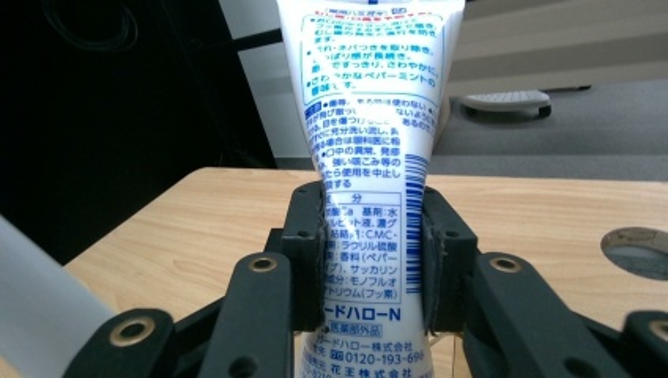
The camera depth at the white toothpaste tube at (363, 158) is 8.5 cm.
Between the surface at (252, 159) and the white toothpaste tube at (363, 158), the distance is 151.9 cm.
Between the surface at (607, 211) and the surface at (635, 117), the one that comes first in depth is the surface at (607, 211).
Between the surface at (216, 244) and the surface at (646, 140), the distance is 151.2 cm.
